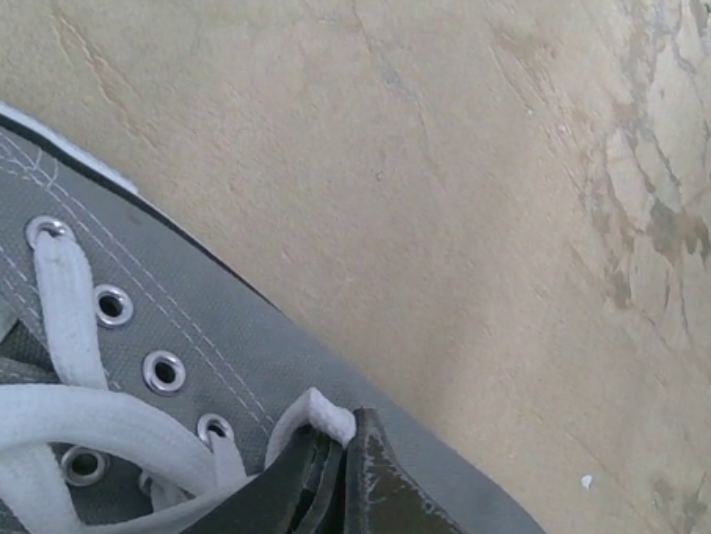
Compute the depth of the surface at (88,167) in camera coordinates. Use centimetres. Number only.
15.1

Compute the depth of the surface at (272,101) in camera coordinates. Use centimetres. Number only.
20.7

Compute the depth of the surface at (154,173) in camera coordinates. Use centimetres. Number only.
18.5

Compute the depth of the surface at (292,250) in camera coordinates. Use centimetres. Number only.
20.2

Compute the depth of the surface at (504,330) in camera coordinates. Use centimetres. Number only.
24.1

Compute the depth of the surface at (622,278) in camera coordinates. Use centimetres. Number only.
28.0

